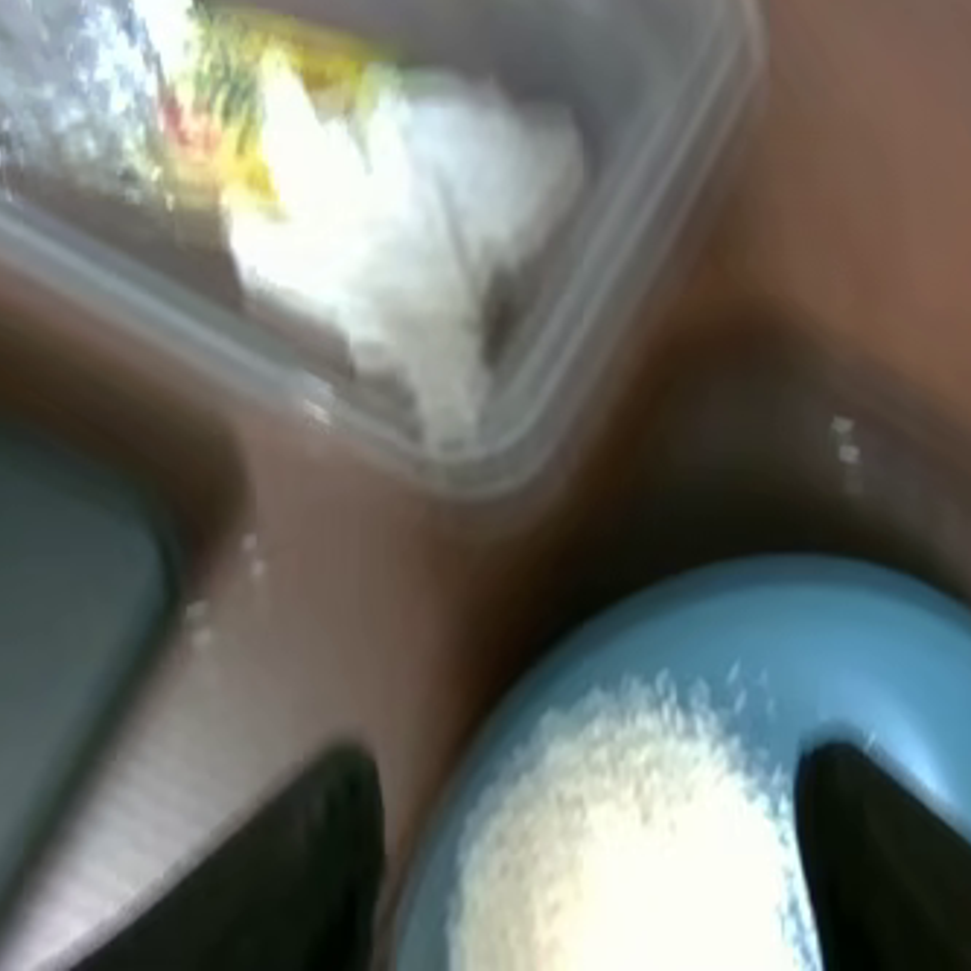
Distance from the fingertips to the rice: 19.1 centimeters.
